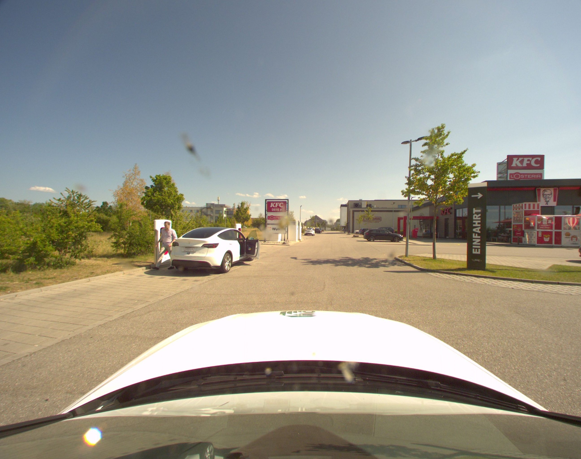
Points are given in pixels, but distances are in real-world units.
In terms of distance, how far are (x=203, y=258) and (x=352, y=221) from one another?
56297 millimetres

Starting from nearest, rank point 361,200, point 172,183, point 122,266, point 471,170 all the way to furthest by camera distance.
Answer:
point 122,266
point 471,170
point 172,183
point 361,200

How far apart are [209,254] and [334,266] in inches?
187

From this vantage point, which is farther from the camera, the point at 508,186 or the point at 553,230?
the point at 508,186

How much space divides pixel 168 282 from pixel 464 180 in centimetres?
1137

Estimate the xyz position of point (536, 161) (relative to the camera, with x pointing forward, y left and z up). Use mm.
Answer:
(51605, -57457, 15589)

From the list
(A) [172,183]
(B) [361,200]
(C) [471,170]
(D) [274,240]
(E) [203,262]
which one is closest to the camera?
(E) [203,262]

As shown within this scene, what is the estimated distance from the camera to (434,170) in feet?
30.2

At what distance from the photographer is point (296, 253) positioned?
13.3 meters

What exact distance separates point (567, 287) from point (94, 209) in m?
38.4

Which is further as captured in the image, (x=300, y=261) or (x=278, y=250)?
(x=278, y=250)

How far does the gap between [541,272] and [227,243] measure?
1102 centimetres

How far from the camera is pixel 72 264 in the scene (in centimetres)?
747

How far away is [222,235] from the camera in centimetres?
797

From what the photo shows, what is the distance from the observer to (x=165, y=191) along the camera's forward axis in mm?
16177

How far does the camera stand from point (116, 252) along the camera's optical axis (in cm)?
948

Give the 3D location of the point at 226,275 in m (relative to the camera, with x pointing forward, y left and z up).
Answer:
(7.31, 2.30, -1.57)

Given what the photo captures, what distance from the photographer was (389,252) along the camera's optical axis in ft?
45.8

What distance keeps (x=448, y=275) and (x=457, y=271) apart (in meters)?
0.54

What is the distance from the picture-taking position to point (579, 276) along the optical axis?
6.79m

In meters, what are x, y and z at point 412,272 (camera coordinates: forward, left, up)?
(7.40, -4.00, -1.49)

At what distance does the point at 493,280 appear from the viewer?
21.1 ft
